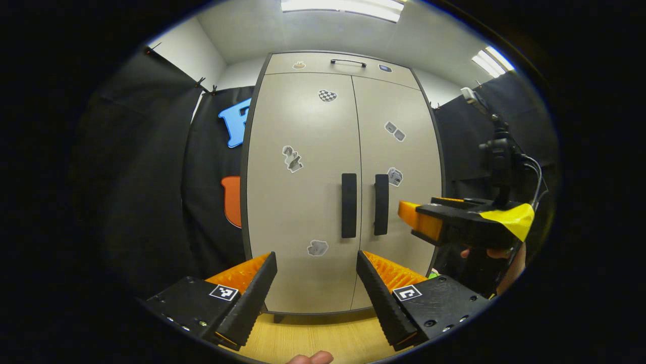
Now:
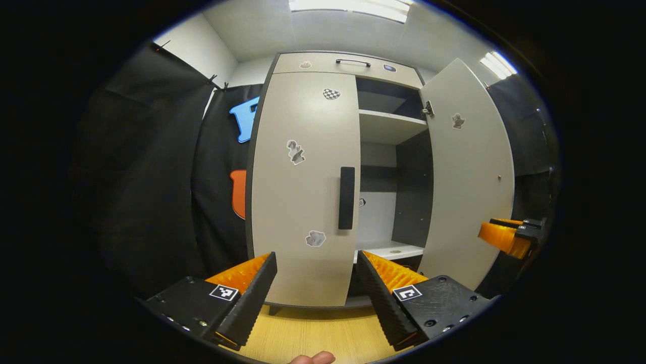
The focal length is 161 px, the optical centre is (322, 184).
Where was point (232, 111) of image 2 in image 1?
[221, 115]
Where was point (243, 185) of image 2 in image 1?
[236, 192]
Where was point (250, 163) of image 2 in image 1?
[243, 169]
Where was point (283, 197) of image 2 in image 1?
[282, 207]
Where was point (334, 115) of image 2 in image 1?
[332, 118]
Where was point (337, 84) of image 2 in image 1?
[333, 85]
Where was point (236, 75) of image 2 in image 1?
[225, 78]
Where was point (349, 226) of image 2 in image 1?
[352, 234]
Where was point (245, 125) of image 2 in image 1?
[234, 130]
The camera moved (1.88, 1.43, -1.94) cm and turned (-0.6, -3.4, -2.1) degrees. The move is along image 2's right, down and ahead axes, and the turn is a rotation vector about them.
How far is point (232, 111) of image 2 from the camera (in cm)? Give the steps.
In image 1: (221, 115)
Lens distortion: too large to triangulate
Estimated depth ≈ 75.4 cm
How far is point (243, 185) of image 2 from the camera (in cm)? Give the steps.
In image 1: (236, 192)
Lens distortion: too large to triangulate
Estimated depth ≈ 73.9 cm
